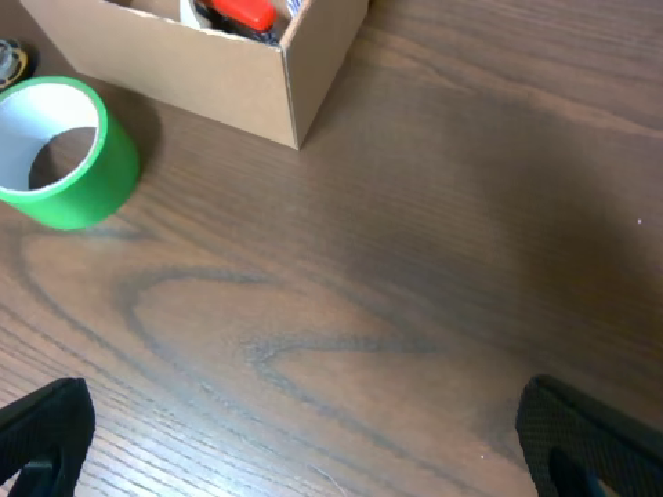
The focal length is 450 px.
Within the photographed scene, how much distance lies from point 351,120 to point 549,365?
7.95 inches

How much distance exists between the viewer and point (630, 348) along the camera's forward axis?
0.273m

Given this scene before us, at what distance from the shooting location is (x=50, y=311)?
278 millimetres

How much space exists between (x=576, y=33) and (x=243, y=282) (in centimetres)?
30.7

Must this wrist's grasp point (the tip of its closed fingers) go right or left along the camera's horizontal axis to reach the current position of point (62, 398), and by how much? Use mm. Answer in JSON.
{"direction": "left", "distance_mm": 46}

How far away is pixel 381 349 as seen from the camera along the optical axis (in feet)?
0.892

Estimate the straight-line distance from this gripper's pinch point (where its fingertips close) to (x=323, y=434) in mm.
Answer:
178

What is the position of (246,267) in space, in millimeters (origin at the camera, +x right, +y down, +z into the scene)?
(-55, 12, 287)

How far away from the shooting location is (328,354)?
0.271m

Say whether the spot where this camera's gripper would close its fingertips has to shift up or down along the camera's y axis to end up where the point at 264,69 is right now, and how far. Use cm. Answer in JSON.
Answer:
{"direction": "up", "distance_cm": 13.0}

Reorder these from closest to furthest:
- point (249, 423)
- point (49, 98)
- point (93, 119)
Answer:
point (249, 423) < point (49, 98) < point (93, 119)

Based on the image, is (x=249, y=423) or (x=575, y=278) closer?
(x=249, y=423)

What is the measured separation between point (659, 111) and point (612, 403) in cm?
20.5

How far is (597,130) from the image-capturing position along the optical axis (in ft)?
1.045

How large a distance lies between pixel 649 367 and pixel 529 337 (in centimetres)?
6.8

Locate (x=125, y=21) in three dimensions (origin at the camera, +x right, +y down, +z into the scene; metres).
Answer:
(-0.116, -0.128, 0.243)

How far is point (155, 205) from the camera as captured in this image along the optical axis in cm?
30.0

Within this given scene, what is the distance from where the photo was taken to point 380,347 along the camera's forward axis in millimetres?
273

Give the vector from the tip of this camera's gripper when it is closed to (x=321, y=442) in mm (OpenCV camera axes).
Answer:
(0, 77, 161)

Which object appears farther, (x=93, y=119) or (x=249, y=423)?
(x=93, y=119)

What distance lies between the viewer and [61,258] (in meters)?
0.289

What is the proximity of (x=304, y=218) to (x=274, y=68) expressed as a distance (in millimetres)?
100

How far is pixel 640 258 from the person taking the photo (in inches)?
11.42

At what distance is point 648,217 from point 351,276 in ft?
0.638

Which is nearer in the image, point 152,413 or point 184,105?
point 152,413

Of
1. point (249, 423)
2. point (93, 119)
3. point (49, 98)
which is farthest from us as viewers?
point (93, 119)

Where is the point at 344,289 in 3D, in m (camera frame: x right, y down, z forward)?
(0.008, 0.026, 0.283)
